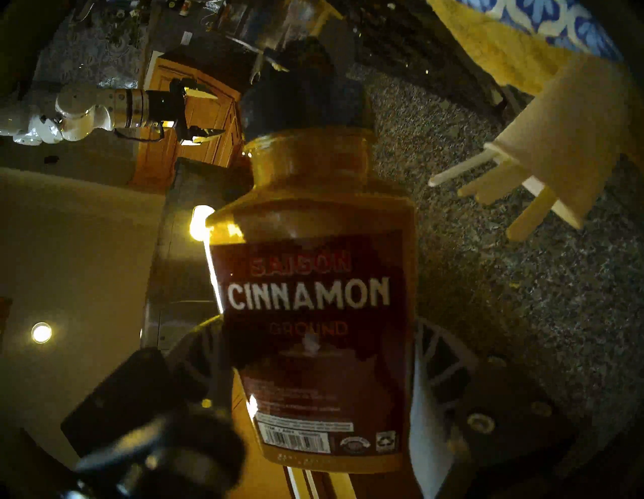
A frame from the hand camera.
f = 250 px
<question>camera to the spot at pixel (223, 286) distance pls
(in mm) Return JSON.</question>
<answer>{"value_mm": 91}</answer>
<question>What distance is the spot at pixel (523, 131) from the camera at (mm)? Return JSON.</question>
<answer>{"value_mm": 124}</answer>
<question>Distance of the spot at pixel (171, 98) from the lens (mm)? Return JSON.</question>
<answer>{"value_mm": 422}</answer>
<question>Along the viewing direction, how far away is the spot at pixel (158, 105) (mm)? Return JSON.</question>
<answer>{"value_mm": 404}</answer>
